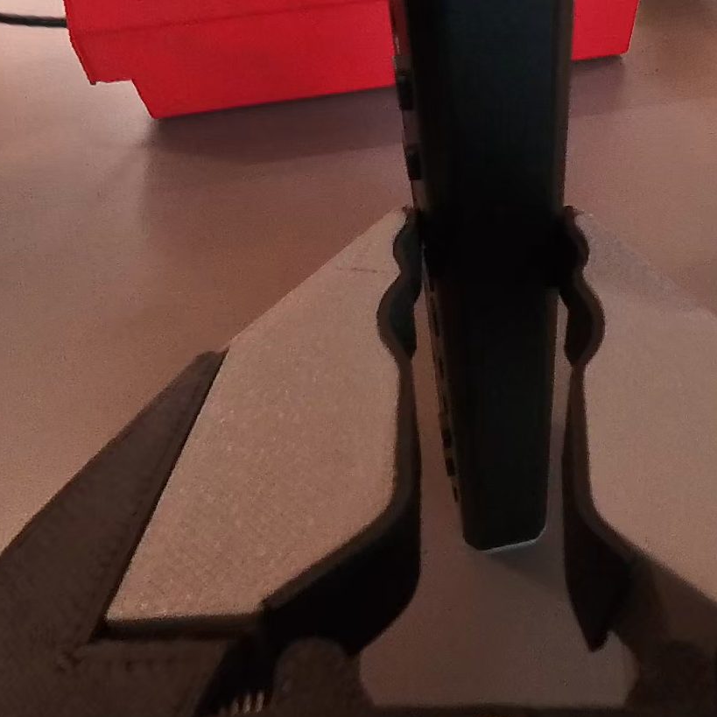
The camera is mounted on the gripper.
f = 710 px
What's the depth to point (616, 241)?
4.4 in
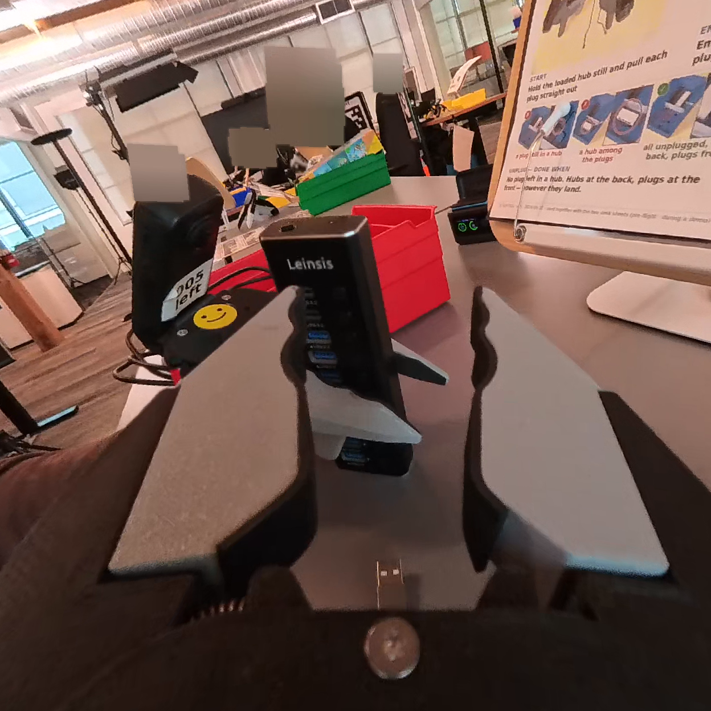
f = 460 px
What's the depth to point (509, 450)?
3.1 in
